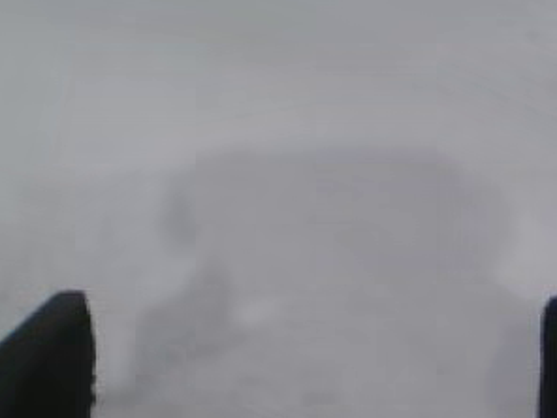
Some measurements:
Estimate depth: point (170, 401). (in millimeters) 238 mm
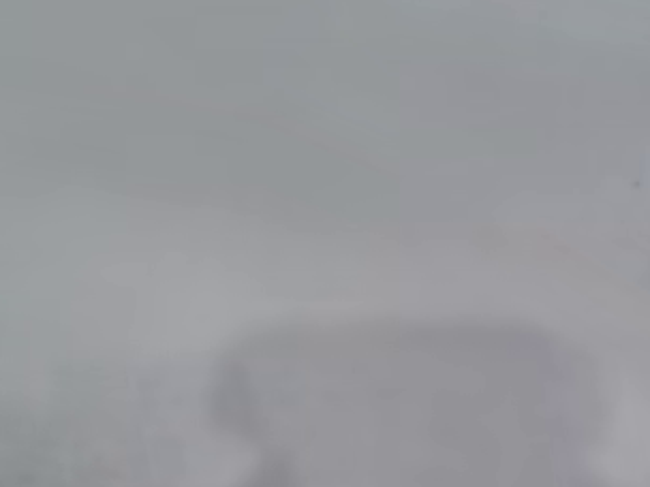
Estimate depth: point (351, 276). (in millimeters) 245 mm
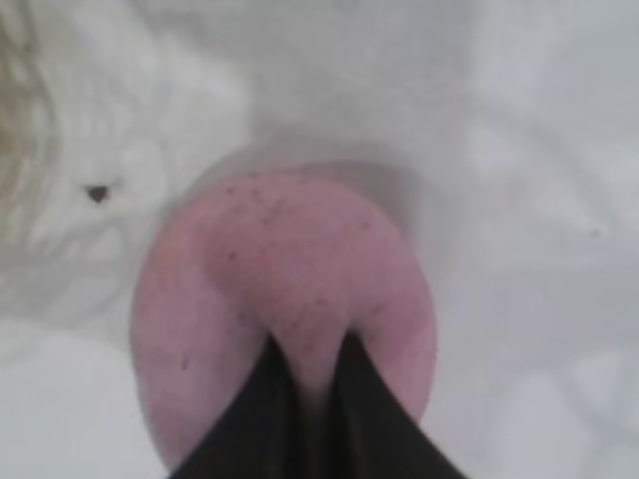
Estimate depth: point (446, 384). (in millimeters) 161 mm
